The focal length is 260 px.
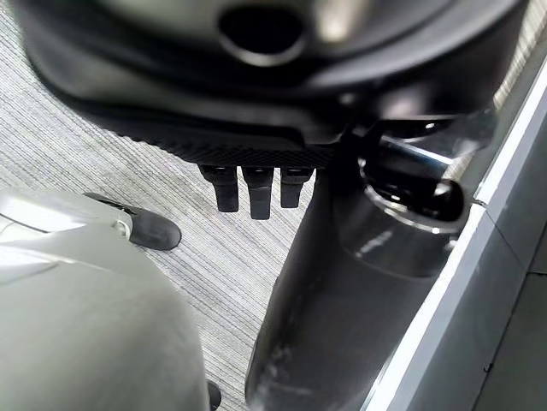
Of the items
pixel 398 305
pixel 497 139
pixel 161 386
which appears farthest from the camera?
pixel 497 139

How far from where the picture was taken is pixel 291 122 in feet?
0.20

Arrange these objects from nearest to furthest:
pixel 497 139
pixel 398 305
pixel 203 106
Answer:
pixel 203 106
pixel 398 305
pixel 497 139

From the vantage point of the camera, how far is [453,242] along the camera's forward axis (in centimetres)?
7.1

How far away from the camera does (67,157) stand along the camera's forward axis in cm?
47.5

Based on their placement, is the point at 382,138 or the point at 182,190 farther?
the point at 182,190

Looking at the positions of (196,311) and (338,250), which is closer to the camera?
(338,250)

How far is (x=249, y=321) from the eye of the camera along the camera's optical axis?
2.038 feet

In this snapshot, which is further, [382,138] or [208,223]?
[208,223]

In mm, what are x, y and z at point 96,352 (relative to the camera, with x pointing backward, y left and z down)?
(-108, 79, 57)

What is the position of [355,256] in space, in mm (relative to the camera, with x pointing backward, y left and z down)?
(-79, -21, 12)

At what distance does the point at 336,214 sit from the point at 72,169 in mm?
578

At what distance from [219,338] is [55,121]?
539 millimetres

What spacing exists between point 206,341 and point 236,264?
0.18 m

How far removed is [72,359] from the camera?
101 mm

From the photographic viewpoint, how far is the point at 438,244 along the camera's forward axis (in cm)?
7.0

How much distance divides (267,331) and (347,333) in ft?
0.13

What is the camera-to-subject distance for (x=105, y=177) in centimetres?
49.6

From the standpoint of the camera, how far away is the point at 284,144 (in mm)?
68

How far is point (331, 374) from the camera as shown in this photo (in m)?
0.10

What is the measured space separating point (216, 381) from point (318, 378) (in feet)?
2.01

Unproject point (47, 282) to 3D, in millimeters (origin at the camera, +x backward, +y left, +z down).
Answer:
(-138, 128, 36)

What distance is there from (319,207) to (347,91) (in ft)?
0.13
